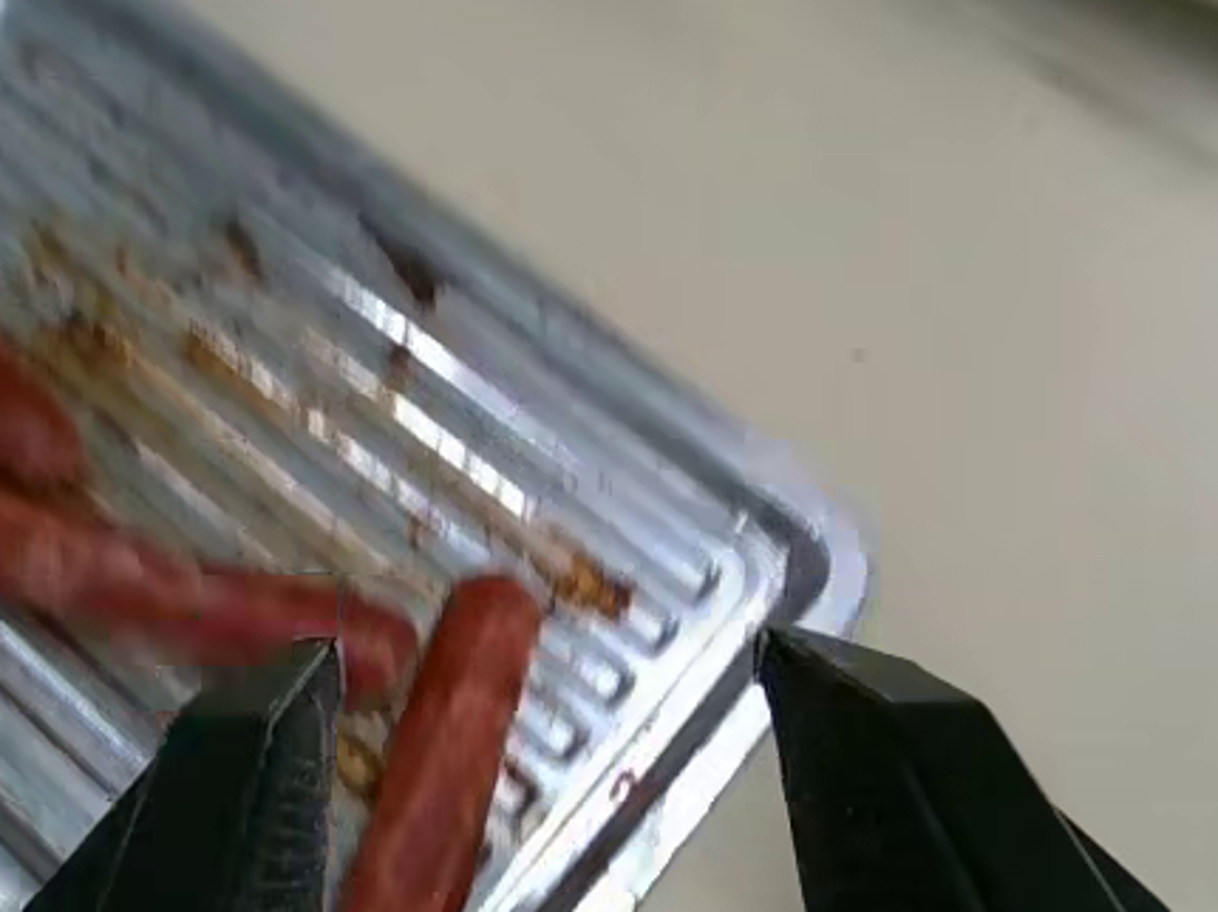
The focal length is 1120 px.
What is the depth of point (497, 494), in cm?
20.4
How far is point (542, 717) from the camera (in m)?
0.190
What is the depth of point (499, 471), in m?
0.206
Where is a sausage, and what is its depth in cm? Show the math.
Location: (420, 845)
Edges: (347, 874), (460, 911)
Size in the image = √((460 − 347)² + (911 − 874)²) = 119 px
Physical size ≈ 1.8 cm
Distance from the camera = focal length × physical size ÷ size in the image = 1120 × 1.8 ÷ 119 = 16.9 cm
